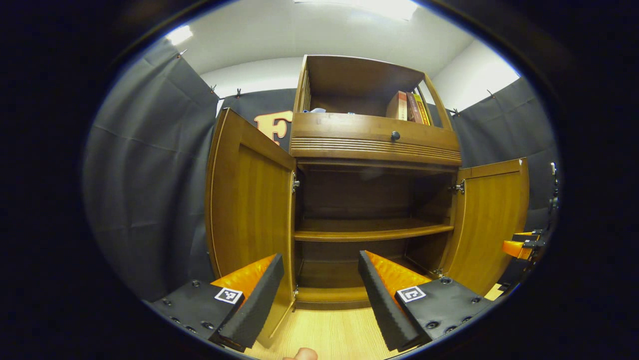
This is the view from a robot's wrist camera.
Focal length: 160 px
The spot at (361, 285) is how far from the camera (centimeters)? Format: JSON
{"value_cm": 51.9}
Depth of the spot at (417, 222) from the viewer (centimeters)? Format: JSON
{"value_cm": 55.4}
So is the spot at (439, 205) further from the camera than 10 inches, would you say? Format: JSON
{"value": true}
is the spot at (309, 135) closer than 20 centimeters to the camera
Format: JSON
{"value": false}
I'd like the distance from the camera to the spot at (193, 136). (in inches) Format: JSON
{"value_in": 28.3}
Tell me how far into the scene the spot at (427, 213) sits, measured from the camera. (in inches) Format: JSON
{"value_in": 23.0}
